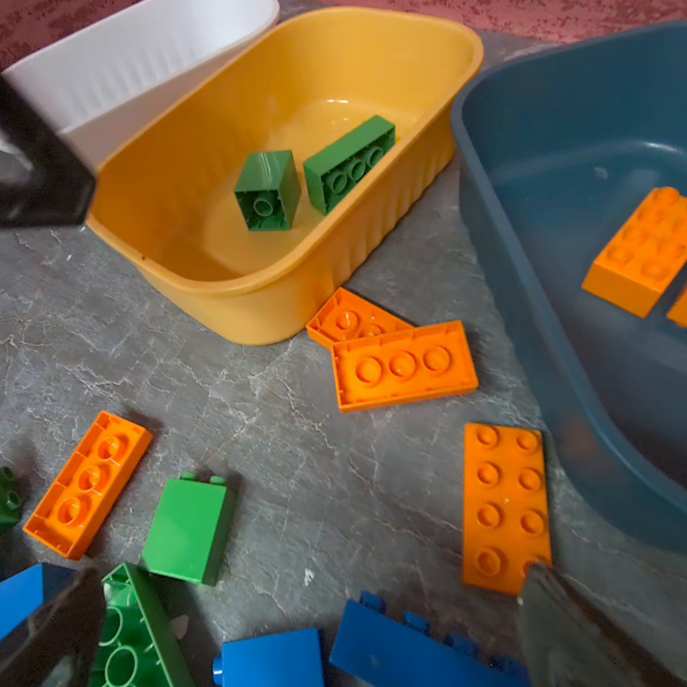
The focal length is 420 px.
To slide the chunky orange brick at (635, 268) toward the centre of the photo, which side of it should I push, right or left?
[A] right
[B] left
A
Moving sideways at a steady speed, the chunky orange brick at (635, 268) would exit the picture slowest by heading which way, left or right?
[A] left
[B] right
A
